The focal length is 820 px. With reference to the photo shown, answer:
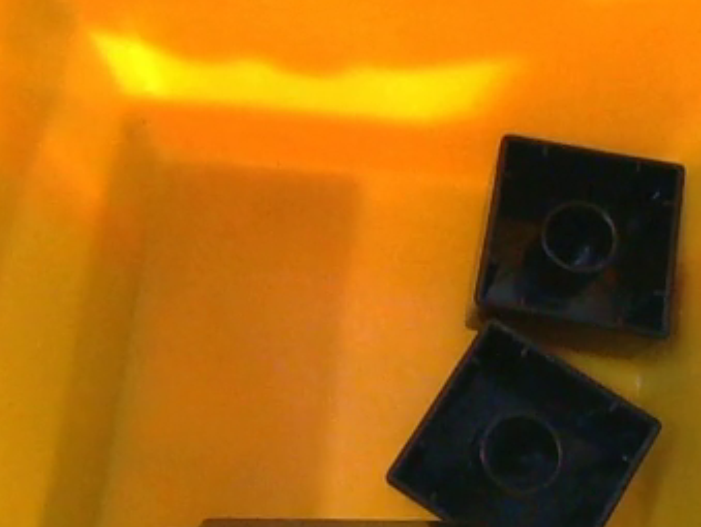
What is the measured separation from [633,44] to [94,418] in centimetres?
10.7

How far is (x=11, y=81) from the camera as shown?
0.105 metres

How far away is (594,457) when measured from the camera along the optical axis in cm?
12.9

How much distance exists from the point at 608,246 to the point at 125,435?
93 mm

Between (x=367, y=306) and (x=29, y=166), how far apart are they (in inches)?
2.75

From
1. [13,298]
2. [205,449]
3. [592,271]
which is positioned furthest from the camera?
[205,449]

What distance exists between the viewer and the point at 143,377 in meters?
0.155

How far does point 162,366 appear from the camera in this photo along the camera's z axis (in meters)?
0.155

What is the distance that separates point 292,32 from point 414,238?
55 mm

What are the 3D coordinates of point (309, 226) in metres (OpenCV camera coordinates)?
(-0.008, -0.007, 0.161)

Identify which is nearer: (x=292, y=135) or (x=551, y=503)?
(x=551, y=503)

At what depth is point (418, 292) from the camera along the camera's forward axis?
0.158 meters

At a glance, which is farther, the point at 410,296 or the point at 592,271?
the point at 410,296

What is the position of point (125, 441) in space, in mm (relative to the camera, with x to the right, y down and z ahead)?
(-42, 33, 152)

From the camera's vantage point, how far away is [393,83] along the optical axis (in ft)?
0.425

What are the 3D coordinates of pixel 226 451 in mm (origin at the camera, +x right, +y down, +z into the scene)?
(-23, 35, 151)

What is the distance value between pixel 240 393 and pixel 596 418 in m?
0.065

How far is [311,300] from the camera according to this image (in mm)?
159

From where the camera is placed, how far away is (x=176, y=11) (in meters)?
0.116

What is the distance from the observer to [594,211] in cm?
13.5

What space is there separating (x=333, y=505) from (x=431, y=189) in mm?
63

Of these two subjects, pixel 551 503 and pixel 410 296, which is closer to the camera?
pixel 551 503

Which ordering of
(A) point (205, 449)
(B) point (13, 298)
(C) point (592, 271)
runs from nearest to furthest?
(B) point (13, 298) → (C) point (592, 271) → (A) point (205, 449)
